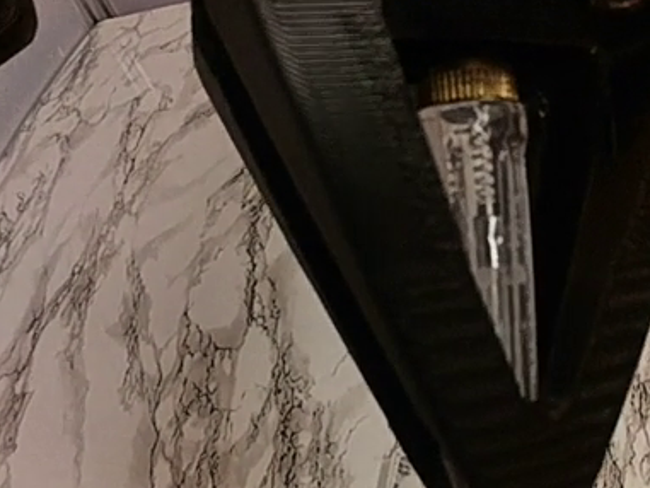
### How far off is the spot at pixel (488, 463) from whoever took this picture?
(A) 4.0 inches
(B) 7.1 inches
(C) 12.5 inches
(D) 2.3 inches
D

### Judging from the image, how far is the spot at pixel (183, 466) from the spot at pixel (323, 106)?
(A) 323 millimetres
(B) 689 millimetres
A

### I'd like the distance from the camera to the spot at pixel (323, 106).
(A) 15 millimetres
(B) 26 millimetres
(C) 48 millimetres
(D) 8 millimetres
C

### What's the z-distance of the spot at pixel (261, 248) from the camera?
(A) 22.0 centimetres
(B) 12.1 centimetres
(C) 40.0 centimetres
C

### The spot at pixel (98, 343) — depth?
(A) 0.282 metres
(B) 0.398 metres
B

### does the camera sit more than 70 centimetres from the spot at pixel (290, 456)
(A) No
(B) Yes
A

